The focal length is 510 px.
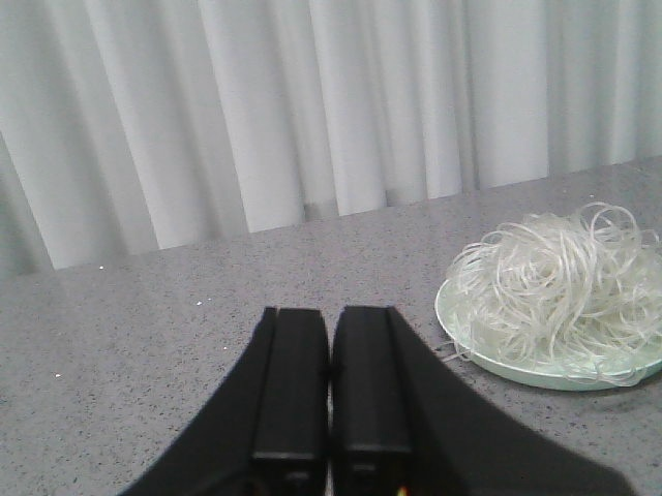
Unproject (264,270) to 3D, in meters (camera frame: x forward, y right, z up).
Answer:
(0.607, -0.081, -0.054)

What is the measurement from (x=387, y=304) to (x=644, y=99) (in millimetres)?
507

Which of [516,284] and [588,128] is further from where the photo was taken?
[588,128]

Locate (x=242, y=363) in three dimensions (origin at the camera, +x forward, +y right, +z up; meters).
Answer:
(0.090, -0.016, -0.025)

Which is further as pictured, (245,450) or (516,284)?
(516,284)

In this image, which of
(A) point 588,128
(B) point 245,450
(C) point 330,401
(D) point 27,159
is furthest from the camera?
(A) point 588,128

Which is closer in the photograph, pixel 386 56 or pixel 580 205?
pixel 580 205

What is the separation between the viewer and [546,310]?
35.0 centimetres

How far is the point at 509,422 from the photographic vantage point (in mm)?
72

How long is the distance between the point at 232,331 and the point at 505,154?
45.9cm

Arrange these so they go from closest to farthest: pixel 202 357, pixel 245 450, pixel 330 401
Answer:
1. pixel 245 450
2. pixel 330 401
3. pixel 202 357

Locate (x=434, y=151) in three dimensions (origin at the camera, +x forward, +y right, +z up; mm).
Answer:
(703, 143, 102)

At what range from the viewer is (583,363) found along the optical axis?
1.161ft

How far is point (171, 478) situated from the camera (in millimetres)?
63

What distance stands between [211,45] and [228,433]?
63.0 cm

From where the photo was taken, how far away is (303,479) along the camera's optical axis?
7.2 centimetres

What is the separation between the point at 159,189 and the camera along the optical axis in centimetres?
70.1

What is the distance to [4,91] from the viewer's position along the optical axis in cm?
63.7

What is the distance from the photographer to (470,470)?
0.061m

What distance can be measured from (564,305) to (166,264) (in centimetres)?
50.0

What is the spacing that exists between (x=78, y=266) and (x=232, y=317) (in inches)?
13.27

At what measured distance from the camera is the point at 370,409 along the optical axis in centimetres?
8.3

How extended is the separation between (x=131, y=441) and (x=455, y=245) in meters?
0.380
